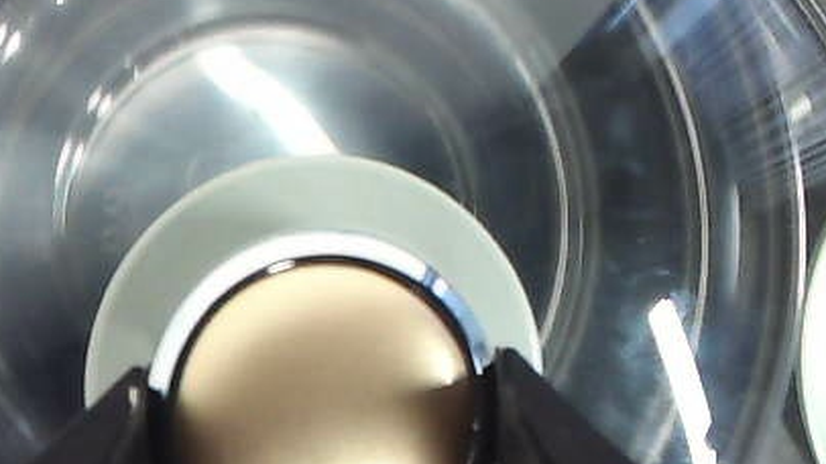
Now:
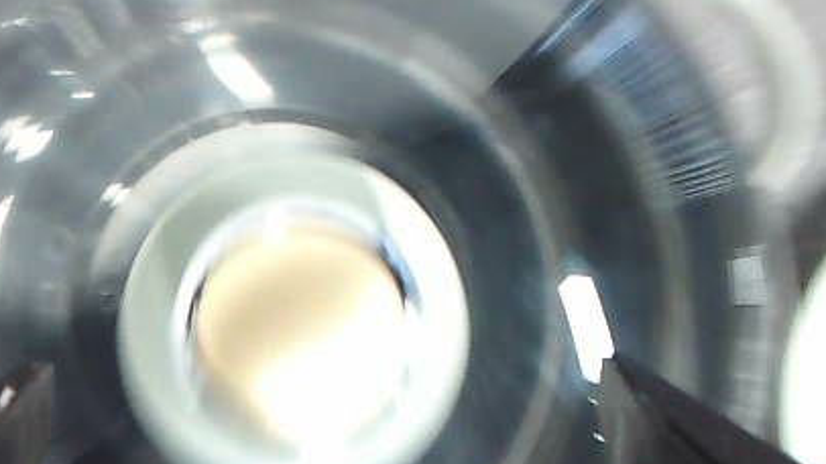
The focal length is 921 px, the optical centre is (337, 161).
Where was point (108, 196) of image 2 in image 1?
[94, 104]
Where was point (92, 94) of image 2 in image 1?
out of view
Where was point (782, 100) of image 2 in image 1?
[824, 8]
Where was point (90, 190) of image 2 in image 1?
[77, 95]
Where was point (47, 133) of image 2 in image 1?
[28, 33]
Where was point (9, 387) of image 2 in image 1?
on the gripper
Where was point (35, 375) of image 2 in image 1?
on the gripper
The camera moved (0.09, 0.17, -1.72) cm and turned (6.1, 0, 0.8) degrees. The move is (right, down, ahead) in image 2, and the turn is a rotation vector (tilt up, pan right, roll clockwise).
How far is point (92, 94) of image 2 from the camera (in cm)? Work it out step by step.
In image 1: out of view, so can't triangulate
Depth by eye ≈ 27.0 cm
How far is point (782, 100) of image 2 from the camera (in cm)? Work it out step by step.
In image 1: (824, 8)
Lens distortion: small
Corrected for the turn = (824, 8) rotated by (-6.1, 0, -0.8) degrees = (817, 101)
Shift in x = 817 - 782 = 35 px
Pixels from centre = 817 - 337 = 480 px
Depth = (focal length · move right - pixels from centre · move ahead) / shift = (921 · 0.09 - 480 · (-1.72)) / 35 = (82.89 - (-825.6)) / 35 = 908.49 / 35 = 26.0 cm
